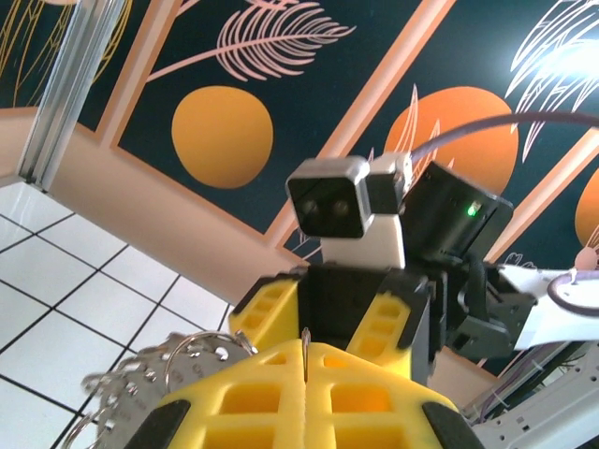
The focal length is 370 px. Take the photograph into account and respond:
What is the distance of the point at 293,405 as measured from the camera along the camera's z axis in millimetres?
63

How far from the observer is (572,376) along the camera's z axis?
0.412 metres

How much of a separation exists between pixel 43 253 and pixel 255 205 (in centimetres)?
33.7

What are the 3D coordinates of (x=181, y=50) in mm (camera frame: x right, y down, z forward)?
(-189, -286, 596)

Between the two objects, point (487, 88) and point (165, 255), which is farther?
point (165, 255)

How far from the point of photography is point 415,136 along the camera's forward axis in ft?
2.058

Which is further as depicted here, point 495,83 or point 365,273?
point 495,83

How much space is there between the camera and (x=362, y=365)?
0.253 feet

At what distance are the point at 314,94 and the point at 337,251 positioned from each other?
1.464 ft

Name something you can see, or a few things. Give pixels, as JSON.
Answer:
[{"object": "chain", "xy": [140, 379]}]

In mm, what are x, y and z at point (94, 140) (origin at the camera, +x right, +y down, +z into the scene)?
(-362, -153, 656)

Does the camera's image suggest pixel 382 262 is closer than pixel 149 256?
Yes

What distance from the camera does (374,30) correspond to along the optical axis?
57.1cm

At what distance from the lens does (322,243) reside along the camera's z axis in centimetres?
23.4

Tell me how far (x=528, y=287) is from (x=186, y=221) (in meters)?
0.565

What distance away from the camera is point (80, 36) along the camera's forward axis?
569 millimetres

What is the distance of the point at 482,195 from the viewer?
9.76 inches

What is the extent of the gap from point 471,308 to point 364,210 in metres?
0.143
